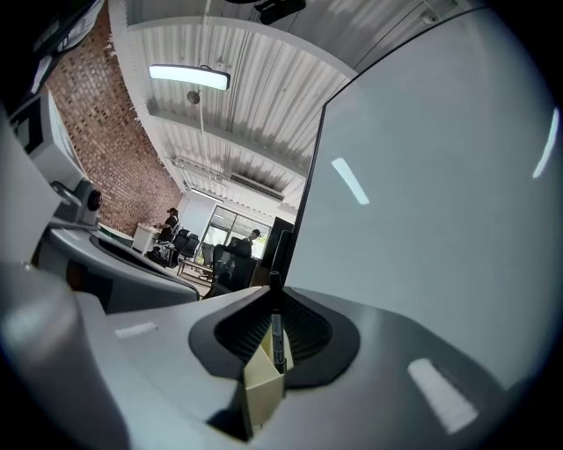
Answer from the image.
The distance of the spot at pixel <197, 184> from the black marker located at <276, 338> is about 5.09 m.
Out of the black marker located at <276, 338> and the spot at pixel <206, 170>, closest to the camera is the black marker located at <276, 338>.
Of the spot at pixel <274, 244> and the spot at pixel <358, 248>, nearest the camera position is the spot at pixel <358, 248>.
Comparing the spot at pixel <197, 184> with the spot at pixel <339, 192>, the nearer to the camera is the spot at pixel <339, 192>.
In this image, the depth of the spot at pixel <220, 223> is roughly 4.12 m.
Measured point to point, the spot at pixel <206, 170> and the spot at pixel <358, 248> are 3.80 m apart.
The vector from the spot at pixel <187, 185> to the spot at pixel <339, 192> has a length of 5.17 m.
